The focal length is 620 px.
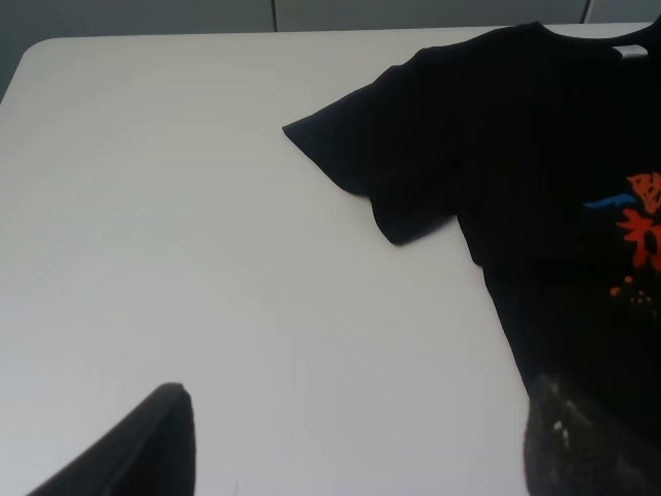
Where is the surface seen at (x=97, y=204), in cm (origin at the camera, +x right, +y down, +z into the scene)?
(-19.2, -3.9, 50.6)

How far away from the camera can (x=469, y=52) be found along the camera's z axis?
0.621m

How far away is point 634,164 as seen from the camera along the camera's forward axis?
1.758ft

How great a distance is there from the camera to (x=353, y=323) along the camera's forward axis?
0.443 meters

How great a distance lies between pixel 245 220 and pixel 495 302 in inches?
7.99

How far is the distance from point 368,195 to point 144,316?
0.200 metres

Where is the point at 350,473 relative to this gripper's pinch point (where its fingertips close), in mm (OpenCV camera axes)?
(5, 103, 253)

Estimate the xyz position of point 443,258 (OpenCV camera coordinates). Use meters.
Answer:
(0.083, 0.005, 0.481)

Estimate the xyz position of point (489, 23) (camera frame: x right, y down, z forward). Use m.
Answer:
(0.180, -0.269, 0.744)

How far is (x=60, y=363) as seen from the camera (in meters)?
0.419

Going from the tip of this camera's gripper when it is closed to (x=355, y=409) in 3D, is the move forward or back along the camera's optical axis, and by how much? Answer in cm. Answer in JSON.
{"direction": "forward", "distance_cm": 27.9}

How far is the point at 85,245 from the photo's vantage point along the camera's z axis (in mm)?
480

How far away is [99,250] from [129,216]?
0.124 feet

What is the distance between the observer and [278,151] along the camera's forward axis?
0.550 metres

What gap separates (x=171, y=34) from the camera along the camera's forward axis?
70.8 centimetres

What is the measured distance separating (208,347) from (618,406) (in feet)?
0.891

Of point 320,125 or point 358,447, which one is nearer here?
point 358,447

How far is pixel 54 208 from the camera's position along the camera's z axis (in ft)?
1.647

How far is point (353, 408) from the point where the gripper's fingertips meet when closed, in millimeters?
288

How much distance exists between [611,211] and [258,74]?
1.134 ft

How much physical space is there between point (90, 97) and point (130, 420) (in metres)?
0.548

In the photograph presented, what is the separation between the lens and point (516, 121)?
567mm

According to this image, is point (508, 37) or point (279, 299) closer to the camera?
point (279, 299)

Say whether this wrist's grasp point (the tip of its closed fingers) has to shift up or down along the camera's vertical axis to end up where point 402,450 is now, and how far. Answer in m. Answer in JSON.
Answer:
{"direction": "down", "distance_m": 0.092}

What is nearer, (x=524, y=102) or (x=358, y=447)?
(x=358, y=447)
